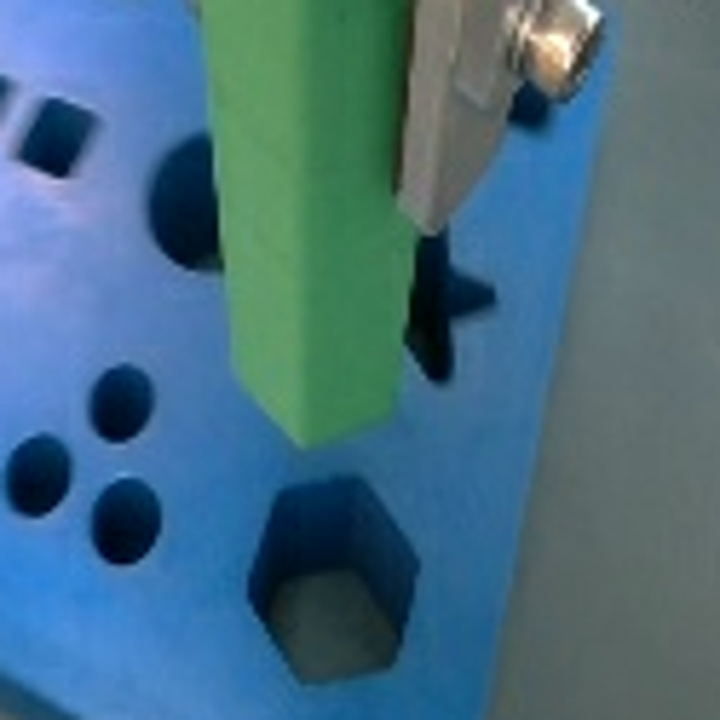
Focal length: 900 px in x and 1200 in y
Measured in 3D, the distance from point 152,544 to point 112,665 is 4.0 centimetres.
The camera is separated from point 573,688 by 27.5 centimetres.
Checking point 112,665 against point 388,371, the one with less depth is point 388,371.
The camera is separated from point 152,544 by 25.4 centimetres.
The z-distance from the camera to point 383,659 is 27.1 centimetres.
